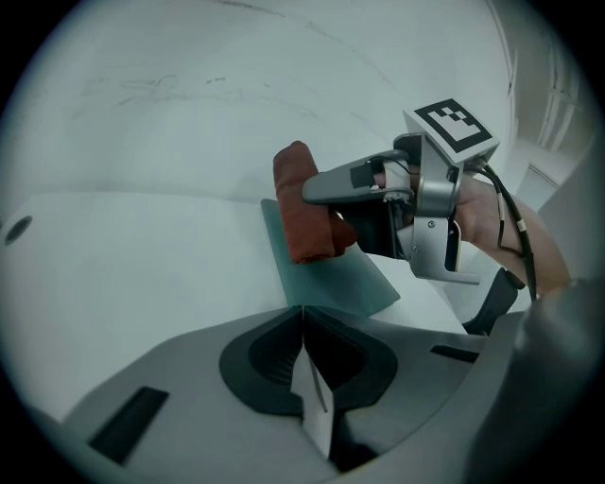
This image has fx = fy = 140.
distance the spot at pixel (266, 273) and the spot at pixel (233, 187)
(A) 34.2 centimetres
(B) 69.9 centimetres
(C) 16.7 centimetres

C

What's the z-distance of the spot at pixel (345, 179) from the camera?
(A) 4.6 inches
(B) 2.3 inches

A

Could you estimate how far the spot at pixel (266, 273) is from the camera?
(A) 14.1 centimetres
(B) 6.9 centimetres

A

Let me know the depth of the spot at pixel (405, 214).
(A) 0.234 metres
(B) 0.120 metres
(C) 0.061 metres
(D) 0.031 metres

B

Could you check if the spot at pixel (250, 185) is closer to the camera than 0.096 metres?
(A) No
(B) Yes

A

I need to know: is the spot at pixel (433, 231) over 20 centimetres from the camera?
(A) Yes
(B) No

B

